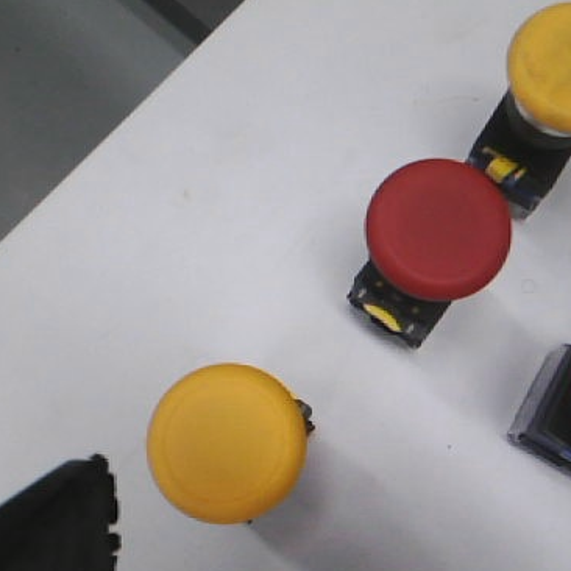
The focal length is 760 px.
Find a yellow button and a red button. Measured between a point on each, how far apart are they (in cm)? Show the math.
Yellow button: at (228, 429), depth ≈ 18.5 cm
Red button: at (437, 219), depth ≈ 19.8 cm
Offset across the image ≈ 7.4 cm
Depth offset = 19.8 − 18.5 = 1.3 cm
Total distance = √(offset across the image² + depth offset²) = √(7.4² + 1.3²) = 7.5 cm
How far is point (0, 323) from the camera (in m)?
0.261
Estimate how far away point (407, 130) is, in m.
0.282
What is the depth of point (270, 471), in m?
0.183
